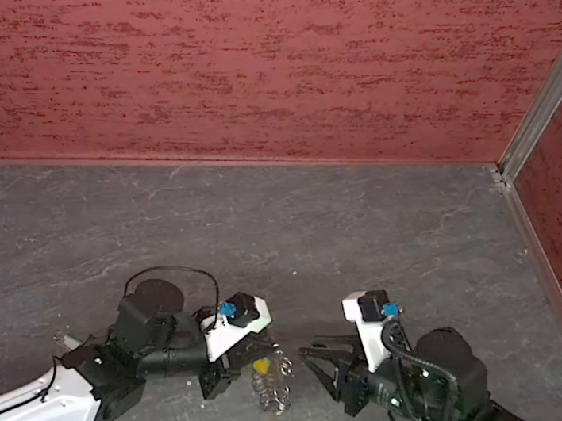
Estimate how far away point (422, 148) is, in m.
1.24
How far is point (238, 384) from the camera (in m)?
0.92
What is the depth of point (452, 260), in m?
1.08
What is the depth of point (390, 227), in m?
1.14
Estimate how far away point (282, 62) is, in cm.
106.9
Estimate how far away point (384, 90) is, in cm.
112.3
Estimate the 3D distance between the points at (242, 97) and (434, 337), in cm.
65.0
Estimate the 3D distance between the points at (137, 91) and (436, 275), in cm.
66.6
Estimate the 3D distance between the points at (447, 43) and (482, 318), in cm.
49.8
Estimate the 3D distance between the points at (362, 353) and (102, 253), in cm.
56.2
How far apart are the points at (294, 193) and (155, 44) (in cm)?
41.1
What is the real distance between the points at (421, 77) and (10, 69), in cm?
78.3
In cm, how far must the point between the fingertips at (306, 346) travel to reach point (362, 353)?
10.3
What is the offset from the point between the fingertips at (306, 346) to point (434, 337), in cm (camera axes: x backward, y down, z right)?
14.6, -4.2, 11.7
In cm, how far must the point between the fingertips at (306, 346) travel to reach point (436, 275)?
41.5
